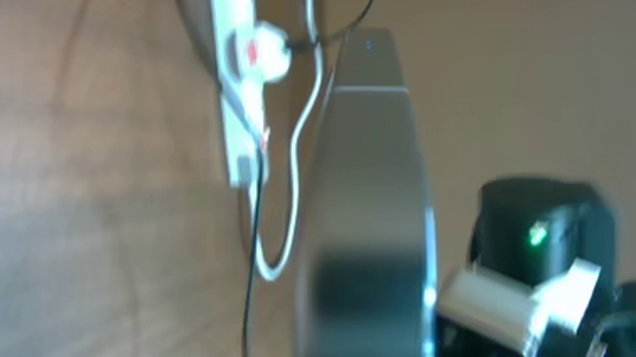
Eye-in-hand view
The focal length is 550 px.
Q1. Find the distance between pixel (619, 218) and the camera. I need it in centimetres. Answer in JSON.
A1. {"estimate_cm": 81.8}

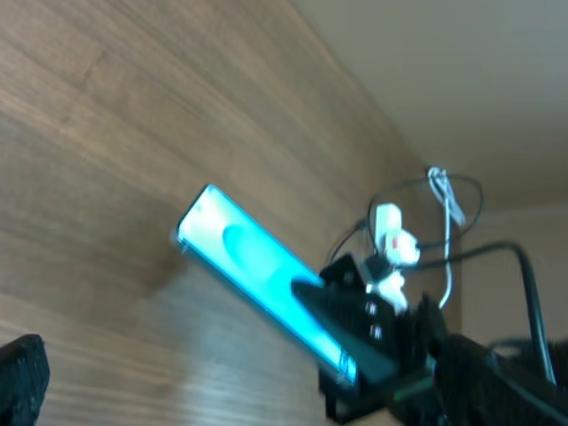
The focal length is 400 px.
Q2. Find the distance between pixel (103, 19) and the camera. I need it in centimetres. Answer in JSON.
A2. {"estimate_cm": 34.6}

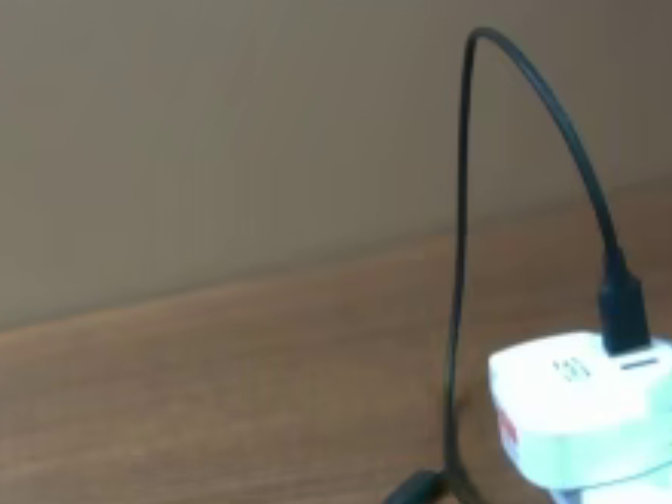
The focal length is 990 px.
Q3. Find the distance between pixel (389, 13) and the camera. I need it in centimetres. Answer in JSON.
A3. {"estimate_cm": 58.2}

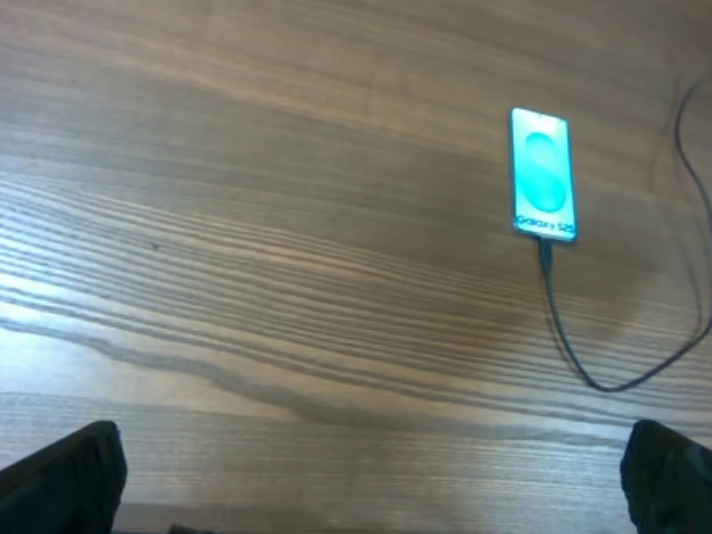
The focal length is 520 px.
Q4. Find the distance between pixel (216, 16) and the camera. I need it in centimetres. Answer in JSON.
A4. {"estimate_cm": 49.0}

